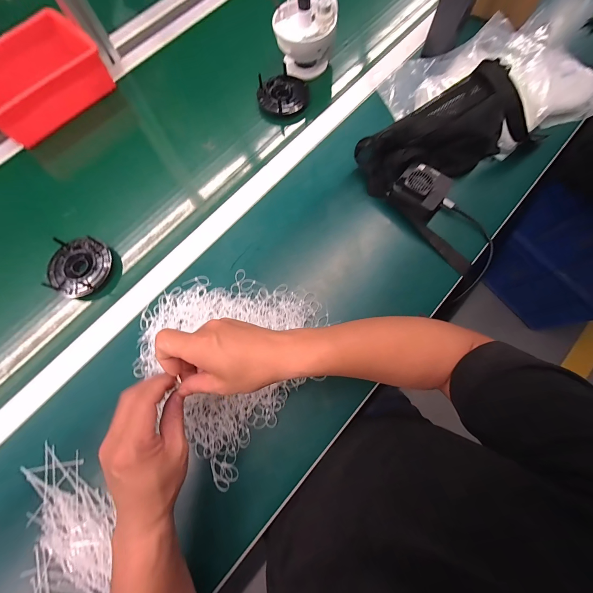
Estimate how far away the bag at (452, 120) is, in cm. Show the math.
Edges: (363, 176), (518, 92)
Actual size ≈ 29.8 cm
Apparent size = sqrt((518 - 363)^2 + (176 - 92)^2) = 176 px
Focal length ≈ 270 px
Depth = focal length * actual size / apparent size = 270 * 29.8 / 176 = 45.7 cm
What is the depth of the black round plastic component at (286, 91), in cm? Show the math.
Edges: (283, 63), (283, 118)
Actual size ≈ 11.0 cm
Apparent size = 118 - 63 = 55 px
Depth = focal length * actual size / apparent size = 270 * 11.0 / 55 = 54.0 cm
